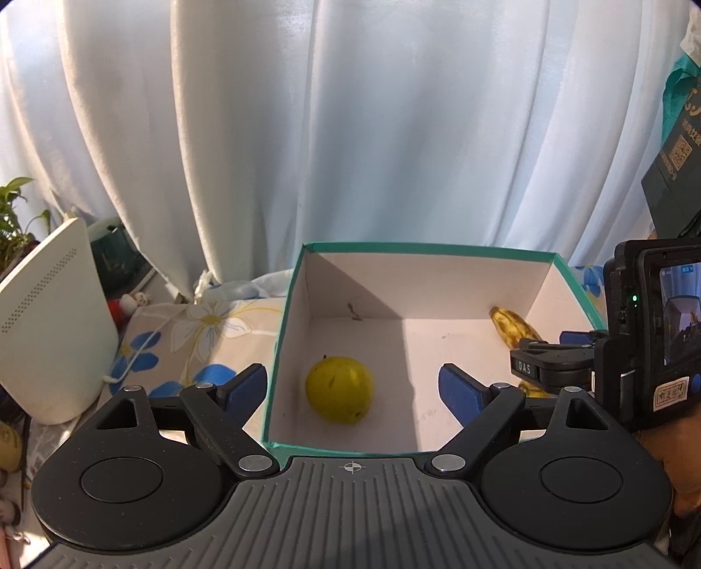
Input: How far away from the viewer does the yellow pear at (339, 389) sit? No need to be exact.
Output: Its depth is about 26 cm.
Input: How far is point (412, 504) from where the picture was taken? No need to be exact.
Output: 5 cm.
Input: In this picture, how far from the camera is point (164, 325)? No need to be exact.
Output: It's roughly 37 cm from the lens.
Input: How far into the scene is point (437, 439), counting from the camera? No need to be exact.
Output: The camera is 28 cm from point (437, 439).
Input: Distance from camera: which is greater, point (368, 413) or point (311, 158)?
Output: Point (311, 158) is more distant.
Input: Please tell me the depth of point (423, 73) as seen from the camera. No need to be exact.
Output: Somewhere near 32 cm.
Input: Taking depth into account, what's the distance between the yellow pear at (339, 389) and point (164, 325)? No need to be exact.
Output: I get 26 cm.
Input: Estimate depth: point (123, 75). No need to be exact.
Output: I'd say 25 cm.
